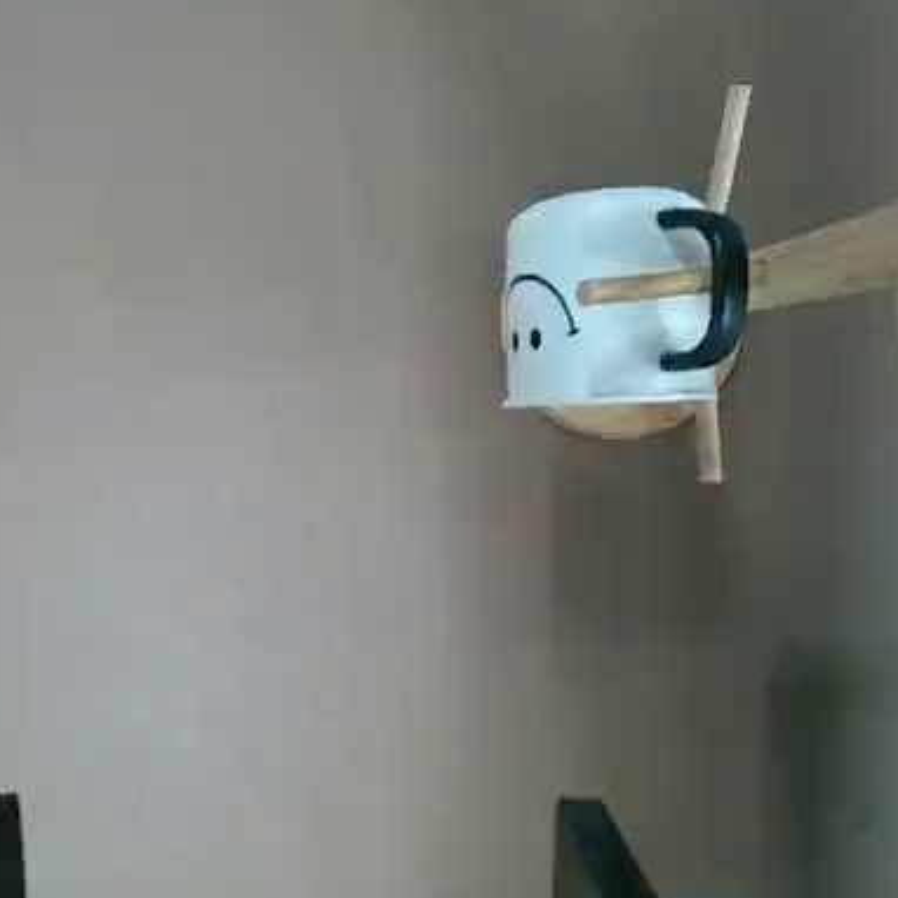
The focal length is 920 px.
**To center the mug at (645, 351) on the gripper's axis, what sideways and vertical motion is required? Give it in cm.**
right by 11.7 centimeters, up by 8.8 centimeters

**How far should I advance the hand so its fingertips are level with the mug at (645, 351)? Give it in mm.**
196 millimeters

